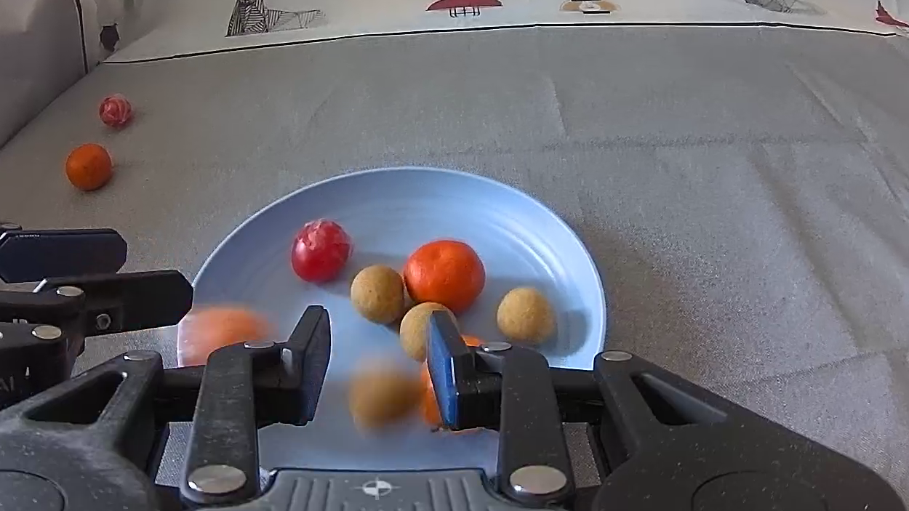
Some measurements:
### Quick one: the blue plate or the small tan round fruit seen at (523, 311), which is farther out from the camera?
The blue plate.

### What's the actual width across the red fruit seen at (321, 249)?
1.2 in.

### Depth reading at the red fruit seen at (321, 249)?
11.0 in.

